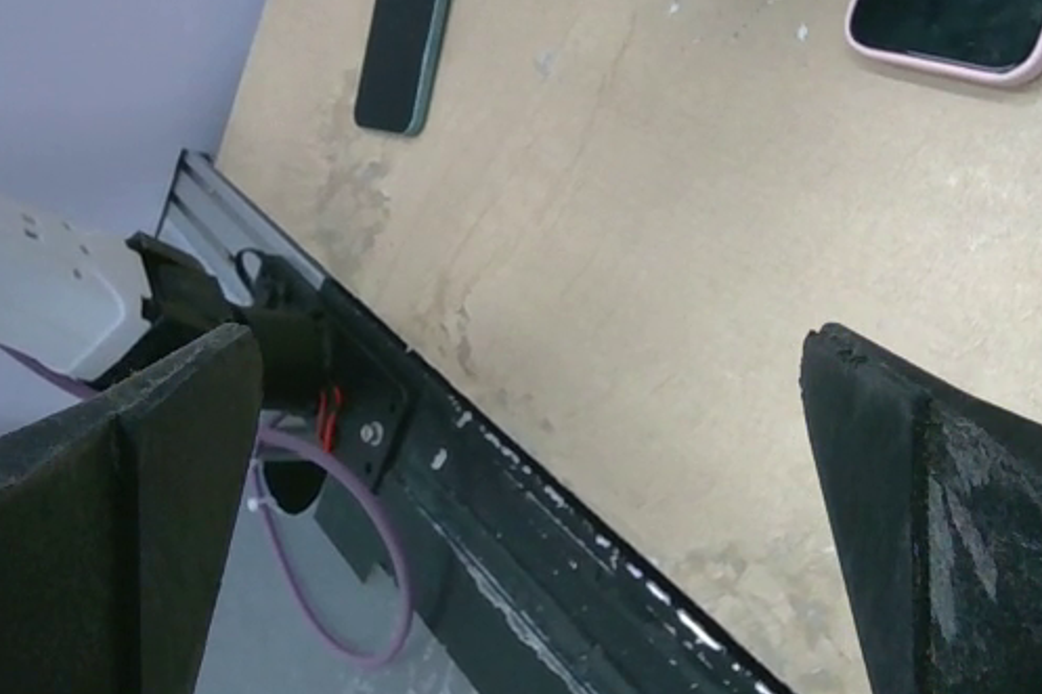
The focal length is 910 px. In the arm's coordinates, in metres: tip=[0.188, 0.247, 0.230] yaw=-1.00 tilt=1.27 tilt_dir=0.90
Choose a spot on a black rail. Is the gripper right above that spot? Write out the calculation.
Black rail: at (516, 508)
Going straight down, the gripper lands at: (1016, 399)
Gap right in the picture ≈ -0.238 m
Gap up in the picture ≈ -0.041 m
Picture right, in the arm's axes = (cos(yaw), sin(yaw)) = (cos(-1.00), sin(-1.00)) = (0.540, -0.841)
Picture up, in the arm's axes = (-sin(yaw), cos(yaw)) = (0.841, 0.540)
Move = gap right * picture right + gap up * picture up = -0.238 * (0.540, -0.841) + (-0.041) * (0.841, 0.540) = (-0.163, 0.178) m
Goal = tip + move = (0.188, 0.247) + (-0.163, 0.178) = (0.025, 0.425) m
Length of the move = sqrt((-0.163)^2 + 0.178^2) = 0.241 m
Lined up (within 0.02 m)? 0.241 >= 0.02, so no
